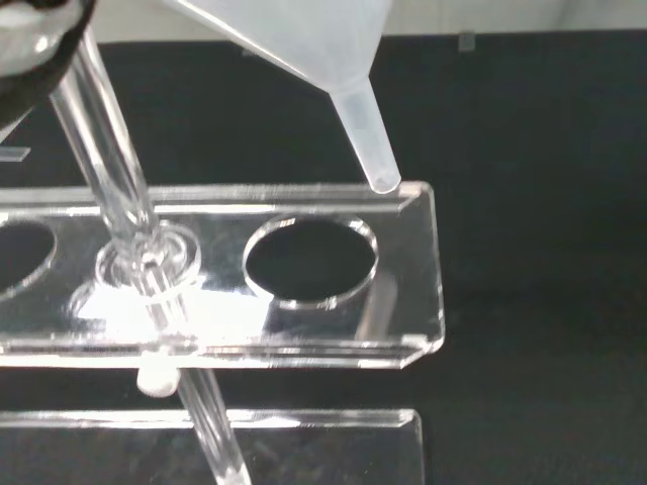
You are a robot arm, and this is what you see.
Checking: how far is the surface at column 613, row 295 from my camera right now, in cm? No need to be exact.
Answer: 42 centimeters
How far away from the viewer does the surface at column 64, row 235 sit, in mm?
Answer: 227 millimeters
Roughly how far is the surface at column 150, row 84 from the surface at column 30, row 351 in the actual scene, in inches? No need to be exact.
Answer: 22 inches
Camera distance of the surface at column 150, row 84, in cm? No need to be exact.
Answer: 69 centimeters
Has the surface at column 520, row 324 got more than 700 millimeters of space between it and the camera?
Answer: No
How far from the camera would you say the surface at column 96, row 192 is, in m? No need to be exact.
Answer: 0.19 meters
